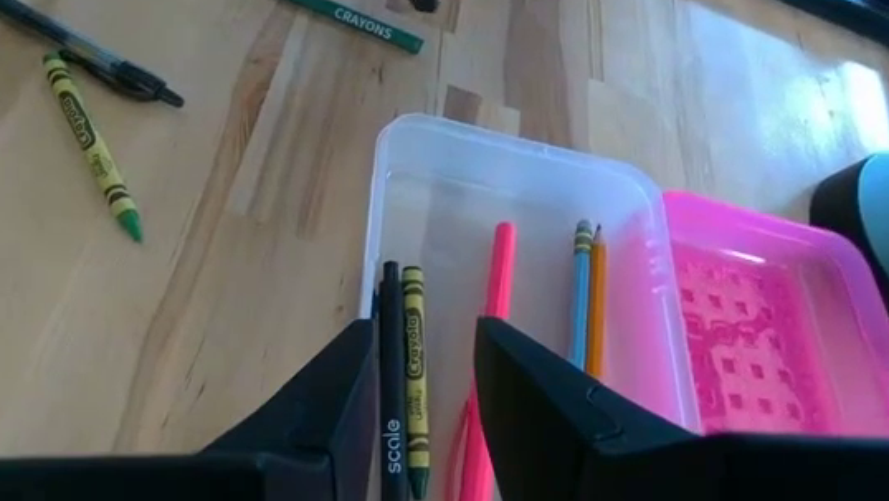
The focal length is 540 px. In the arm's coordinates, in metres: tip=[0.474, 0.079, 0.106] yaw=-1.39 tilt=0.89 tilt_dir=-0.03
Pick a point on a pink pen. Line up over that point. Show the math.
Pink pen: pixel (499, 280)
Going straight down, the gripper lands at: (328, 431)
Error right in the image ≈ 0.071 m
Error up in the image ≈ 0.065 m
Image right, in the arm's axes = (cos(yaw), sin(yaw)) = (cos(-1.39), sin(-1.39)) = (0.180, -0.984)
Image up, in the arm's axes = (-sin(yaw), cos(yaw)) = (0.984, 0.180)
Move = error right × image right + error up × image up = 0.071 × (0.180, -0.984) + 0.065 × (0.984, 0.180) = (0.077, -0.058) m
Target = tip + move = (0.474, 0.079) + (0.077, -0.058) = (0.551, 0.021) m
Length of the move = √(0.077² + (-0.058)²) = 0.096 m
Lined up to begin with (within 0.02 m)? 0.096 ≥ 0.02, so no
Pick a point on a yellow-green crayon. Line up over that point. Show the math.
Yellow-green crayon: pixel (410, 346)
Going straight down, the gripper lands at: (328, 431)
Error right in the image ≈ 0.029 m
Error up in the image ≈ 0.032 m
Image right, in the arm's axes = (cos(yaw), sin(yaw)) = (cos(-1.39), sin(-1.39)) = (0.180, -0.984)
Image up, in the arm's axes = (-sin(yaw), cos(yaw)) = (0.984, 0.180)
Move = error right × image right + error up × image up = 0.029 × (0.180, -0.984) + 0.032 × (0.984, 0.180) = (0.037, -0.023) m
Target = tip + move = (0.474, 0.079) + (0.037, -0.023) = (0.511, 0.056) m
Length of the move = √(0.037² + (-0.023)²) = 0.044 m
Lined up to begin with (within 0.02 m)? 0.044 ≥ 0.02, so no
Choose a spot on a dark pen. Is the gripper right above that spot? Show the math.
Dark pen: pixel (42, 23)
Going straight down, the gripper lands at: (328, 431)
Error right in the image ≈ -0.133 m
Error up in the image ≈ 0.156 m
Image right, in the arm's axes = (cos(yaw), sin(yaw)) = (cos(-1.39), sin(-1.39)) = (0.180, -0.984)
Image up, in the arm's axes = (-sin(yaw), cos(yaw)) = (0.984, 0.180)
Move = error right × image right + error up × image up = -0.133 × (0.180, -0.984) + 0.156 × (0.984, 0.180) = (0.130, 0.159) m
Target = tip + move = (0.474, 0.079) + (0.130, 0.159) = (0.604, 0.238) m
Length of the move = √(0.130² + 0.159²) = 0.205 m
Lined up (within 0.02 m)? 0.205 ≥ 0.02, so no
